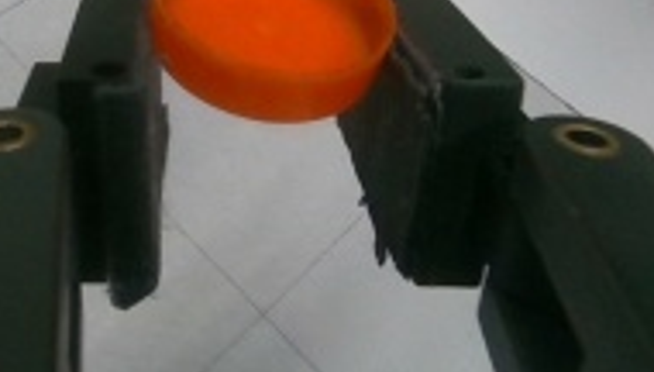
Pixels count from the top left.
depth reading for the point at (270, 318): 15 cm
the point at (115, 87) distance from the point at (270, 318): 8 cm
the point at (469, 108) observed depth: 9 cm
